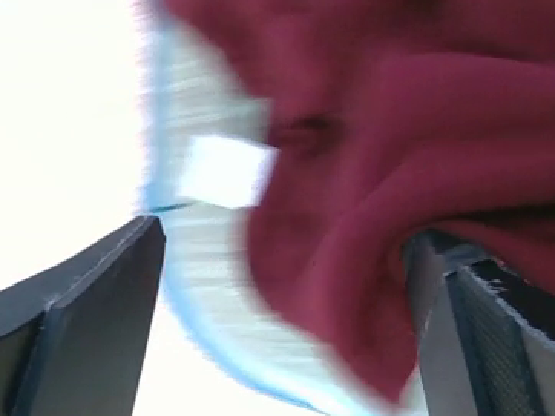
* **point [551, 412] depth (from camera):** 3 in
* **point [476, 106] depth (from camera):** 6 in
* **point [308, 340] depth (from camera):** 11 in
